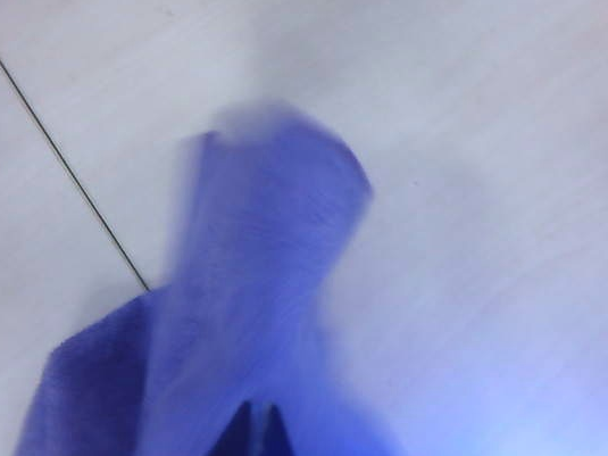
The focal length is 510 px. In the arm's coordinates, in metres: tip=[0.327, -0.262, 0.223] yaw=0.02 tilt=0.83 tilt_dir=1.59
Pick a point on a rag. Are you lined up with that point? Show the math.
Rag: pixel (264, 240)
Spot straight below the gripper: (283, 390)
Error right in the picture ≈ -0.013 m
Error up in the picture ≈ 0.076 m
Picture right, in the arm's axes = (cos(yaw), sin(yaw)) = (cos(0.02), sin(0.02)) = (1.000, 0.020)
Picture up, in the arm's axes = (-sin(yaw), cos(yaw)) = (-0.020, 1.000)
Move = error right × picture right + error up × picture up = -0.013 × (1.000, 0.020) + 0.076 × (-0.020, 1.000) = (-0.015, 0.076) m
Goal = tip + move = (0.327, -0.262) + (-0.015, 0.076) = (0.312, -0.186) m
Distance to move = √((-0.015)² + 0.076²) = 0.077 m
Lined up (within 0.02 m)? 0.077 ≥ 0.02, so no
